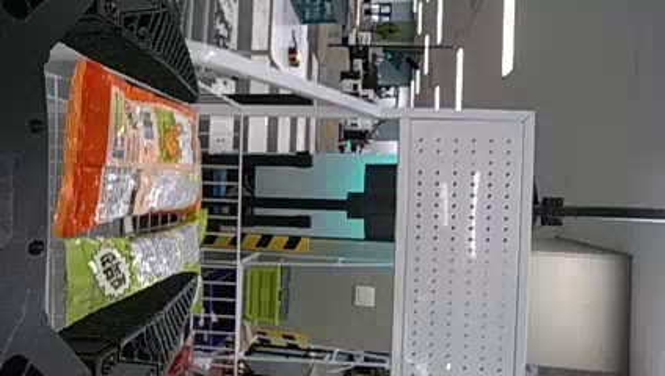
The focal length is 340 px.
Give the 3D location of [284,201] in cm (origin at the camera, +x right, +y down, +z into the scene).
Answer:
(-20.7, 6.3, 146.8)

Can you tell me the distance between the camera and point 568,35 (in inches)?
107.57

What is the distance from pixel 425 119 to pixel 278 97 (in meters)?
1.33

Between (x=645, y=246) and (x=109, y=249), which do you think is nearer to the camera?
(x=109, y=249)

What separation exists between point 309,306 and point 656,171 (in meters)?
2.16

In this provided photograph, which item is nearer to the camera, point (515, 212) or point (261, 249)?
point (515, 212)

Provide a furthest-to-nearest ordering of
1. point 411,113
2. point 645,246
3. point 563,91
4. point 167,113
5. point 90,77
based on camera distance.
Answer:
1. point 563,91
2. point 645,246
3. point 411,113
4. point 167,113
5. point 90,77

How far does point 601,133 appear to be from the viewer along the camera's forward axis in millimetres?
2278

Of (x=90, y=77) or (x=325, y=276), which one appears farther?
(x=325, y=276)

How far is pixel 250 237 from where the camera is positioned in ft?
7.59

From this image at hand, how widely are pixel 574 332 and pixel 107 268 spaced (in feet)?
8.16

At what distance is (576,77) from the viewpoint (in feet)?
8.53

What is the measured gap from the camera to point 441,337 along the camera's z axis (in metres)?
0.51

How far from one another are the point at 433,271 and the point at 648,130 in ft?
7.35

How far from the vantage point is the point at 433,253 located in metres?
0.50

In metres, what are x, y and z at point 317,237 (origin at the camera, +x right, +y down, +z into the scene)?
(-0.101, 0.341, 2.285)

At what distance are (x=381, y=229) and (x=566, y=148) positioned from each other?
6.628ft

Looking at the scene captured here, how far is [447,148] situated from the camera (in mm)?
502

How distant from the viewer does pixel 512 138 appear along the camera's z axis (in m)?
0.49

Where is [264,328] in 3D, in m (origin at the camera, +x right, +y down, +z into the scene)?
(-0.462, 0.958, 2.287)

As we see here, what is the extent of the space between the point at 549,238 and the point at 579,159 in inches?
24.91

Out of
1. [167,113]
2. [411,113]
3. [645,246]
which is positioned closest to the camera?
[167,113]

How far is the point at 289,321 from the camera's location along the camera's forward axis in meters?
2.26
